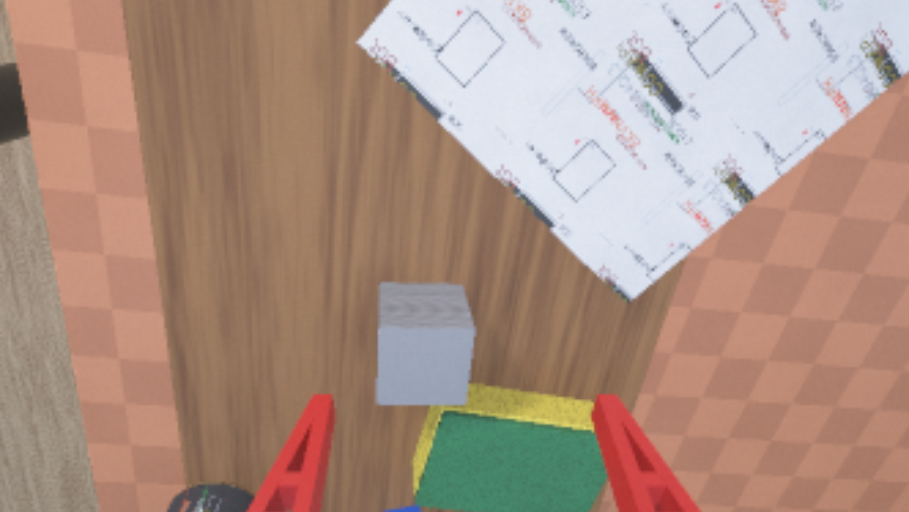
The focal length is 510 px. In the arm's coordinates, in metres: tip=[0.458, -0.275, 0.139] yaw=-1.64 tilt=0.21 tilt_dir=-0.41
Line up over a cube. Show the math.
Cube: at (423, 343)
Spot straight below the gripper: (425, 215)
Error right in the image ≈ -0.005 m
Error up in the image ≈ -0.050 m
Image right, in the arm's axes = (cos(yaw), sin(yaw)) = (cos(-1.64), sin(-1.64)) = (-0.069, -0.998)
Image up, in the arm's axes = (-sin(yaw), cos(yaw)) = (0.998, -0.069)
Move = error right · image right + error up · image up = -0.005 · (-0.069, -0.998) + (-0.050) · (0.998, -0.069) = (-0.050, 0.008) m
New position = tip + move = (0.458, -0.275) + (-0.050, 0.008) = (0.408, -0.267) m
Length of the move = √((-0.050)² + 0.008²) = 0.051 m
Lined up to begin with (within 0.02 m)? 0.051 ≥ 0.02, so no
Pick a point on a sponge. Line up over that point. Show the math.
Sponge: at (510, 455)
Spot straight below the gripper: (425, 215)
Error right in the image ≈ 0.048 m
Error up in the image ≈ -0.141 m
Image right, in the arm's axes = (cos(yaw), sin(yaw)) = (cos(-1.64), sin(-1.64)) = (-0.069, -0.998)
Image up, in the arm's axes = (-sin(yaw), cos(yaw)) = (0.998, -0.069)
Move = error right · image right + error up · image up = 0.048 · (-0.069, -0.998) + (-0.141) · (0.998, -0.069) = (-0.144, -0.038) m
New position = tip + move = (0.458, -0.275) + (-0.144, -0.038) = (0.314, -0.313) m
Length of the move = √((-0.144)² + (-0.038)²) = 0.149 m
Lined up to begin with (within 0.02 m)? 0.149 ≥ 0.02, so no
